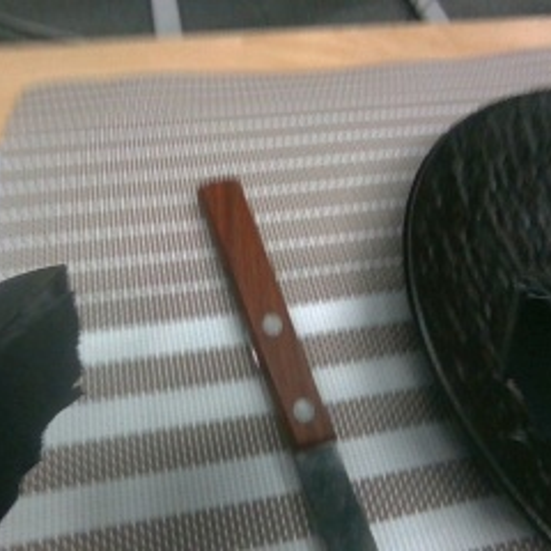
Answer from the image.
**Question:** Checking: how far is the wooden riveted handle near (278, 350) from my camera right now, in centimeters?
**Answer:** The z-distance from the camera to the wooden riveted handle near (278, 350) is 15cm.

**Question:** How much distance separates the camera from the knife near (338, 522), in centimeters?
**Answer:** The depth of the knife near (338, 522) is 13cm.

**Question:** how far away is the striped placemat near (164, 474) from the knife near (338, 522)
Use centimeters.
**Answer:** The 3D distance between the knife near (338, 522) and the striped placemat near (164, 474) comes to 5cm.

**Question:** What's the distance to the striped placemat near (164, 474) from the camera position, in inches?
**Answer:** The camera sees the striped placemat near (164, 474) at a depth of 5in.

